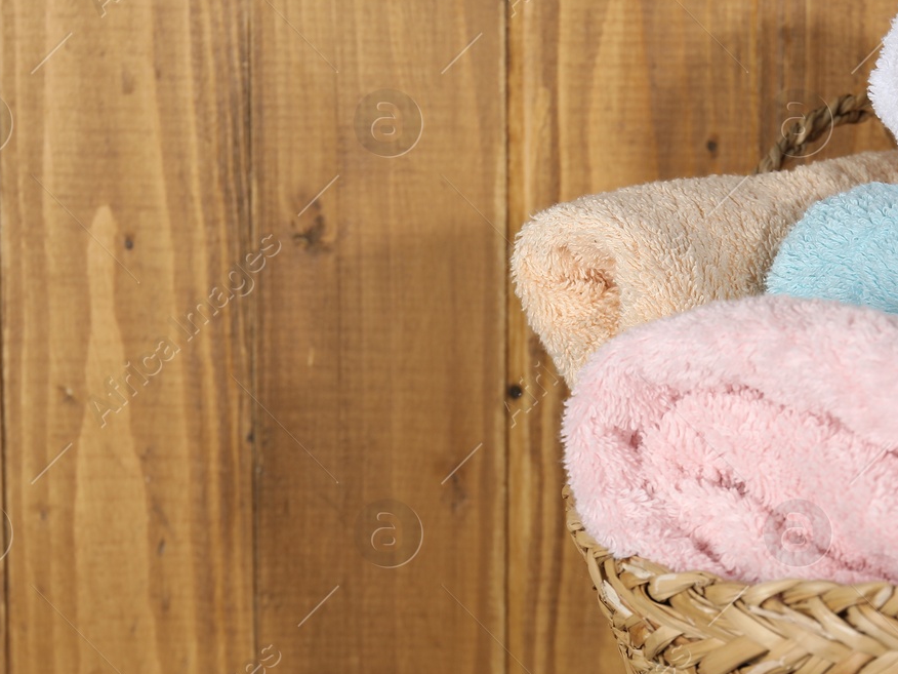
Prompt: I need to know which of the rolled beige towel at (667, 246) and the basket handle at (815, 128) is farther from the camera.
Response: basket handle

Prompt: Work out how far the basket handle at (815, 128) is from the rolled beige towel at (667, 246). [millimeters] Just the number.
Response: 128

